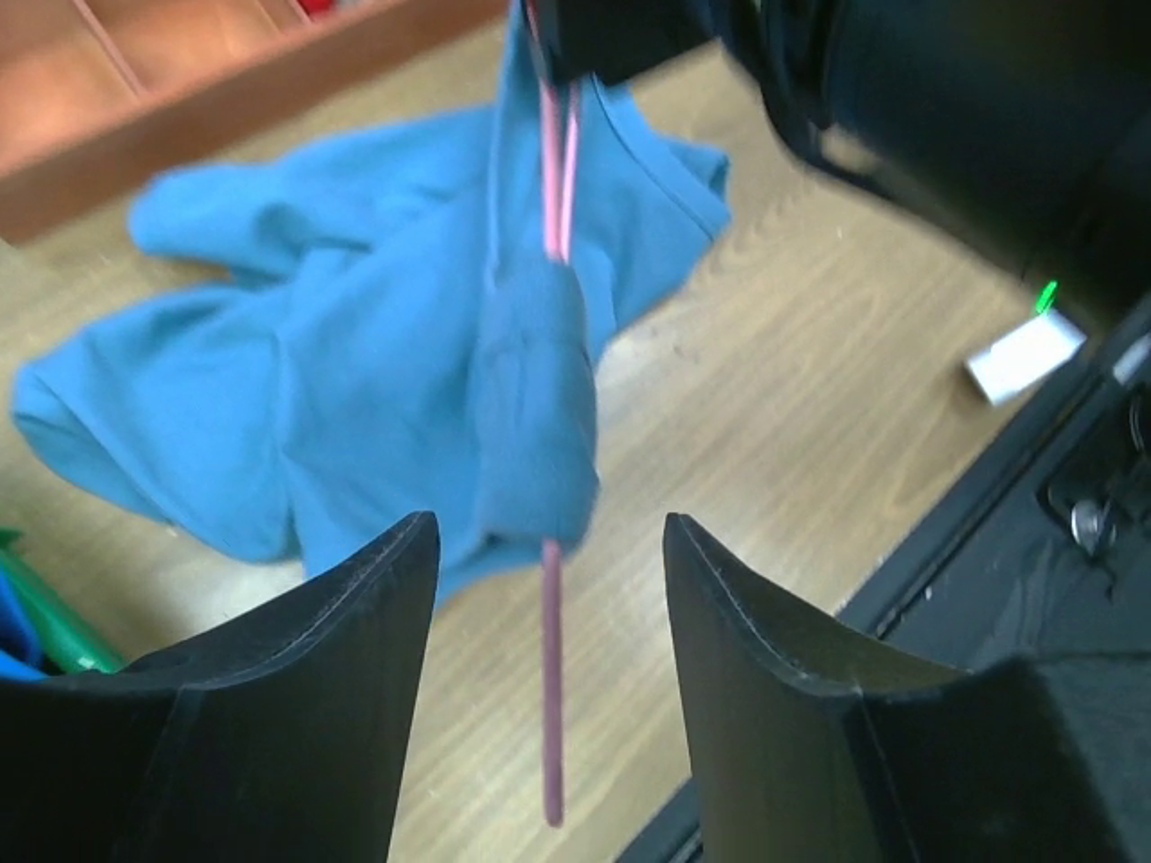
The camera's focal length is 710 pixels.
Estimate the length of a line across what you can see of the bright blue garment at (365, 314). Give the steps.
True size ≈ 25.7 cm
Edge pixels: (252, 560), (459, 111)
Size in pixels = sqrt((459 - 252)^2 + (560 - 111)^2) = 494 px
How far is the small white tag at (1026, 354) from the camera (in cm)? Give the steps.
True size ≈ 3.3 cm
Edge pixels: (1011, 331), (1042, 378)
Size in pixels = sqrt((1042 - 1011)^2 + (378 - 331)^2) = 56 px
Distance from the camera = focal length * true size / size in pixels = 710 * 3.3 / 56 = 41.8 cm
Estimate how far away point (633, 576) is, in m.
0.366
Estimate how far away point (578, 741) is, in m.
0.344
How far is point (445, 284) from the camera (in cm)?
33.7
